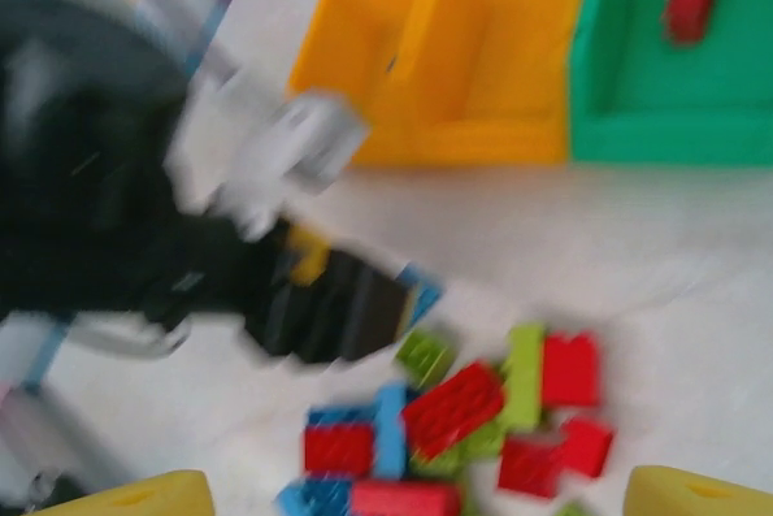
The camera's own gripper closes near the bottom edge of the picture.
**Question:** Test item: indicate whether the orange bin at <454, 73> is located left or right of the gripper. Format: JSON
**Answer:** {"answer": "right"}

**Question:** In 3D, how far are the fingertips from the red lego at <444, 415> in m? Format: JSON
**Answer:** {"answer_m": 0.232}

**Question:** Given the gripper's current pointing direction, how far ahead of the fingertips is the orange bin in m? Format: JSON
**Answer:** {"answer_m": 0.381}

